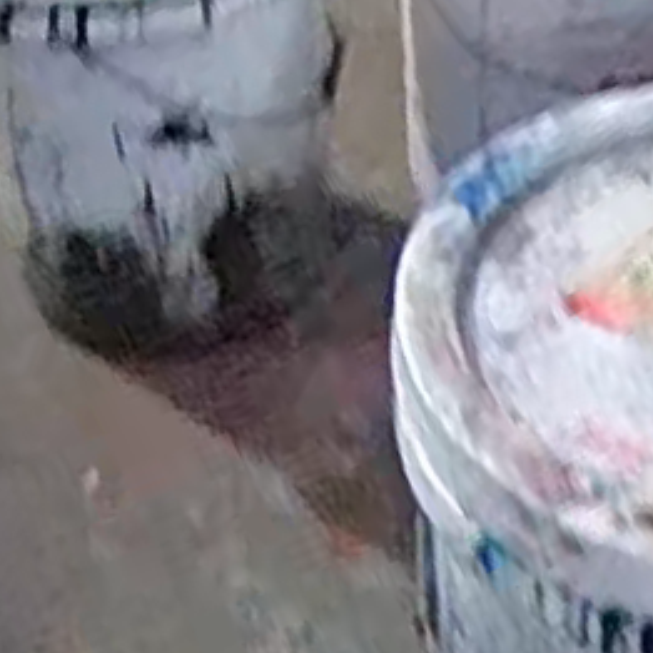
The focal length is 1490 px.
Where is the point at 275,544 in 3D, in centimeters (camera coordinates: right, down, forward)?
(-3.6, 14.9, 104.5)

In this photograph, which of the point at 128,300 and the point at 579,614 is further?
the point at 128,300

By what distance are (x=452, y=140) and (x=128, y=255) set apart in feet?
1.22

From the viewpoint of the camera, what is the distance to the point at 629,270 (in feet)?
2.23

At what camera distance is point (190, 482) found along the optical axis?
108.8 centimetres

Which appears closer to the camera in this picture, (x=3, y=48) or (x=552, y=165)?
(x=552, y=165)

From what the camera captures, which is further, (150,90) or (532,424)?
(150,90)

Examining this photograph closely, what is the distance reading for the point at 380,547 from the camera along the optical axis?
103.9cm

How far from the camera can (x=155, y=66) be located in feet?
3.28

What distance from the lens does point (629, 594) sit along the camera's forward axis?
0.57 metres

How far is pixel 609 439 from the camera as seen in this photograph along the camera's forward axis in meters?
0.60

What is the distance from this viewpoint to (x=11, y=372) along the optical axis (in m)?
1.22

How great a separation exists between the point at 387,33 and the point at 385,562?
481 mm

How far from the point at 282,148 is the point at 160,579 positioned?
0.33m

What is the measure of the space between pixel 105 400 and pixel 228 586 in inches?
8.38

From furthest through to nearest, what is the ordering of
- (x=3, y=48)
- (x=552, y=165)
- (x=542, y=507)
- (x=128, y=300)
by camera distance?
(x=128, y=300) > (x=3, y=48) > (x=552, y=165) > (x=542, y=507)

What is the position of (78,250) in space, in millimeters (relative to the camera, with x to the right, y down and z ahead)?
(-188, -58, 1124)

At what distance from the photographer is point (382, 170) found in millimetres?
1378

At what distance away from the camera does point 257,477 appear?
1.10m

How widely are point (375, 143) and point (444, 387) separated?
75.1 cm

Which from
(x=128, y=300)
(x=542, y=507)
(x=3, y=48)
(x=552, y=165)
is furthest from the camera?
(x=128, y=300)

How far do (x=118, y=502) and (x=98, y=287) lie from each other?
6.89 inches

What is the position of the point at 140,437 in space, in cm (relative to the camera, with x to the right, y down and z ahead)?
(-13.9, 8.2, 112.6)
